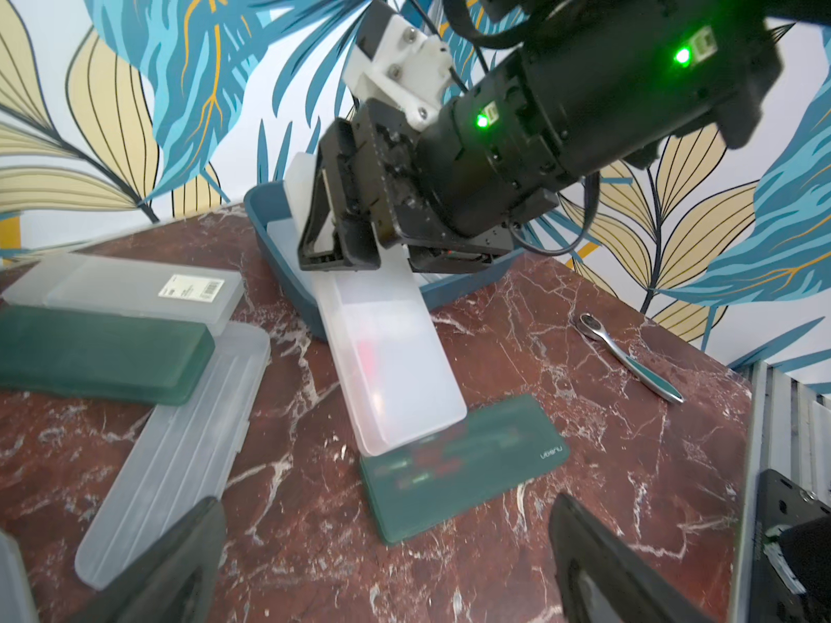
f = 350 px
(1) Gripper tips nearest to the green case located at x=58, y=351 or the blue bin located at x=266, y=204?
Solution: That would be the green case.
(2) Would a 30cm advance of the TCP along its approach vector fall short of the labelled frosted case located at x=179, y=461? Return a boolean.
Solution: False
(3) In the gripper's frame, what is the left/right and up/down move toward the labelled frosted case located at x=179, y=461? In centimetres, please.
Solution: Go 16.6cm to the left and 14.3cm down.
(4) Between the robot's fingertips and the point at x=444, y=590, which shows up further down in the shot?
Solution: The point at x=444, y=590 is further down in the shot.
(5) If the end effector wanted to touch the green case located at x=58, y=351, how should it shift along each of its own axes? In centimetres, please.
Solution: It's 28.5cm to the left, 8.0cm down and 19.4cm forward.
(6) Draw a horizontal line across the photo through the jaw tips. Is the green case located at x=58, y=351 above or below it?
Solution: In the photo, the green case located at x=58, y=351 is above the jaw tips.
